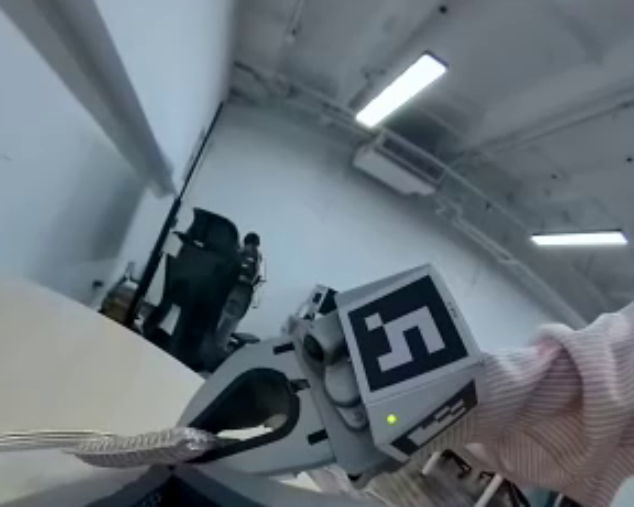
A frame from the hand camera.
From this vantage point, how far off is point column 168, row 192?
Estimated at 10.7ft.
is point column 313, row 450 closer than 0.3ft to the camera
No
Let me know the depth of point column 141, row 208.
Roughly 9.0ft.
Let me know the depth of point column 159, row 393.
Point column 159, row 393 sits about 1.3ft away.
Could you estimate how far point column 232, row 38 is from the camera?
Around 9.3ft.
